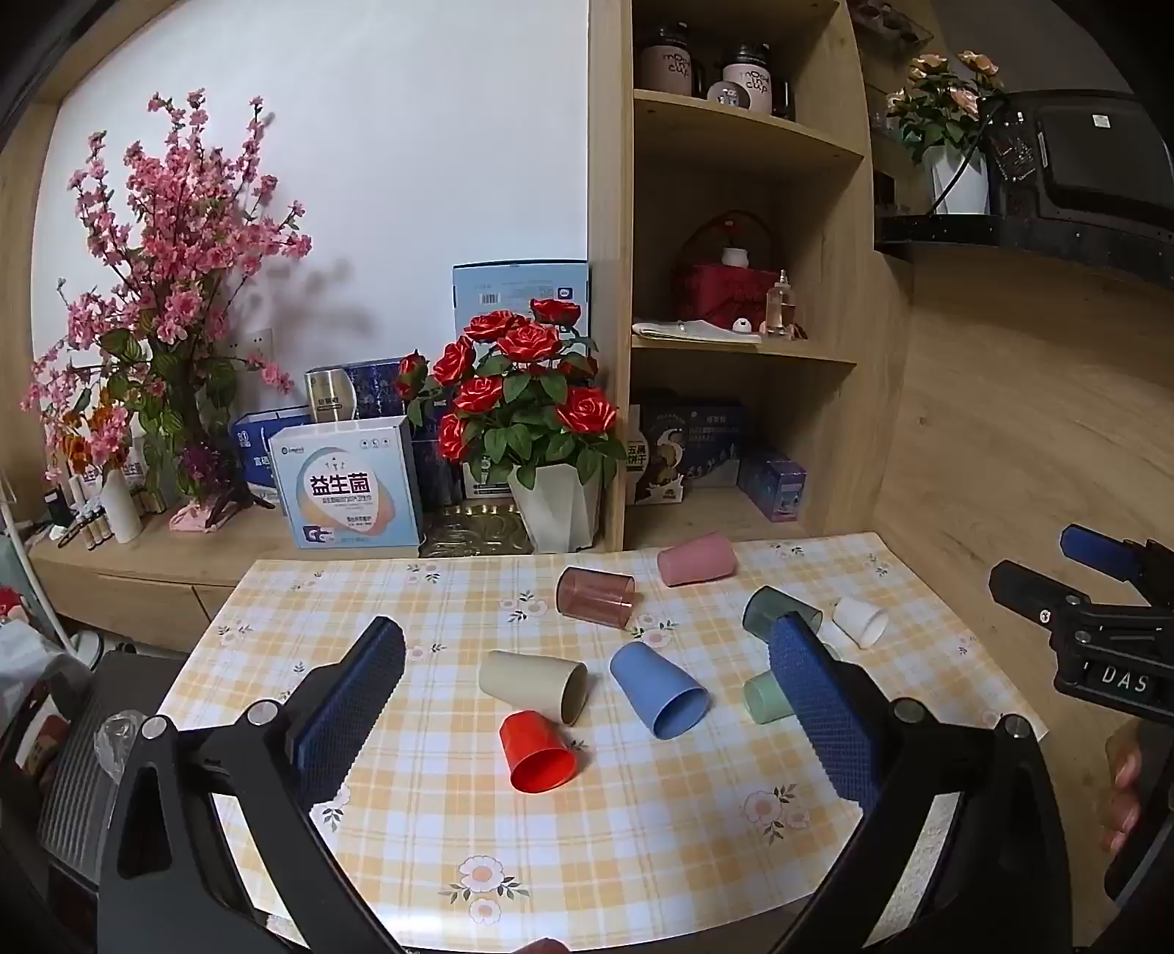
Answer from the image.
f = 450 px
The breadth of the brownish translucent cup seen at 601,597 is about 3 inches.
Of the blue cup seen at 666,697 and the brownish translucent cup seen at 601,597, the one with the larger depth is the brownish translucent cup.
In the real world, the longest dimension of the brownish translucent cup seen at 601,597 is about 4 inches.
